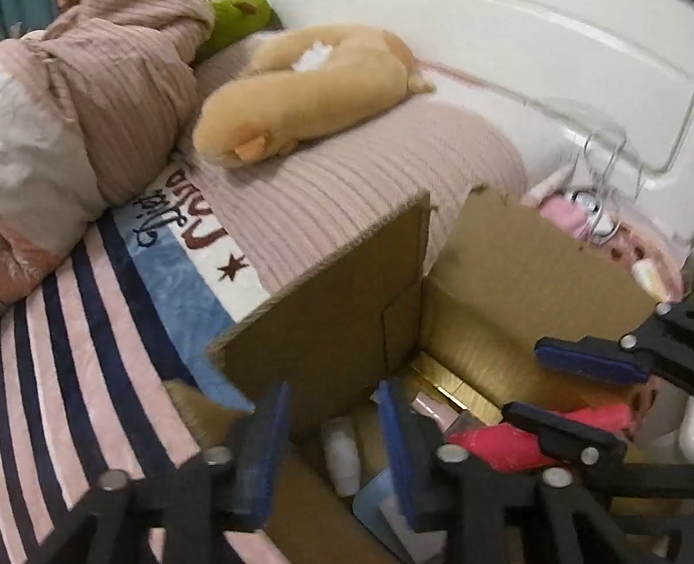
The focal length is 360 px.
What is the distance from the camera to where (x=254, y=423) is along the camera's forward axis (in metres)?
0.095

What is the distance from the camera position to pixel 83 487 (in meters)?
0.229

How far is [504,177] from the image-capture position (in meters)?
0.327

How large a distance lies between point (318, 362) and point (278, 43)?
526mm

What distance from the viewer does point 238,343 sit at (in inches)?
5.36

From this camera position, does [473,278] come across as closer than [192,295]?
Yes

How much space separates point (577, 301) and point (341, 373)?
0.486ft

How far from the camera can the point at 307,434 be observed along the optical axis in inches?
9.74

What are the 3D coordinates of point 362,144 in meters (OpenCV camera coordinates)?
(0.017, -0.145, 0.357)

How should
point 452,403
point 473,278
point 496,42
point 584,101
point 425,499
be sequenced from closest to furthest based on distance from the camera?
1. point 425,499
2. point 473,278
3. point 452,403
4. point 584,101
5. point 496,42

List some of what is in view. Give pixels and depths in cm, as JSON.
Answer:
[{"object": "blue pack", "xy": [377, 501], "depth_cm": 20.3}, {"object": "pink bottle", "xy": [505, 449], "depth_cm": 17.5}, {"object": "white bottle", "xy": [342, 454], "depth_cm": 23.2}, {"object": "striped blanket", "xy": [47, 344], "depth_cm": 33.7}]

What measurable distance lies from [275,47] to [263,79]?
177 mm

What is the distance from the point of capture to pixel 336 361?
205 mm

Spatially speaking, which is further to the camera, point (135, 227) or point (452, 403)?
point (135, 227)

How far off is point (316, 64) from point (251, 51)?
229 millimetres

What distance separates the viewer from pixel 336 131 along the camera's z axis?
1.289 ft

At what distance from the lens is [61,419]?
27.3cm

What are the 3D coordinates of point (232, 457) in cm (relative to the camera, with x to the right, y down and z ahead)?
(-2.8, 4.4, 7.8)
